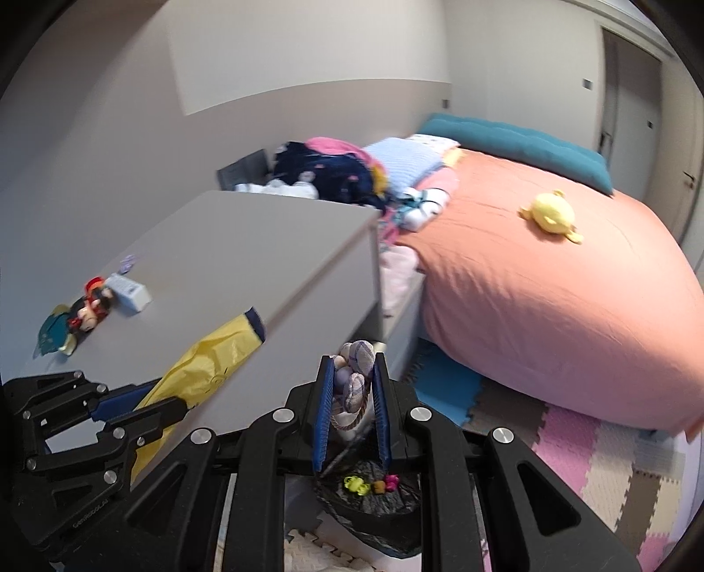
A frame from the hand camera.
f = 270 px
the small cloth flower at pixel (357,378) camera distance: 0.118 m
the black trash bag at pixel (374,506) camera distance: 0.641 m
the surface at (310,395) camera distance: 0.092 m
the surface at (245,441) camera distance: 0.066 m
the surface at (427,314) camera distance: 0.831 m
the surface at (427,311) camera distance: 0.824 m
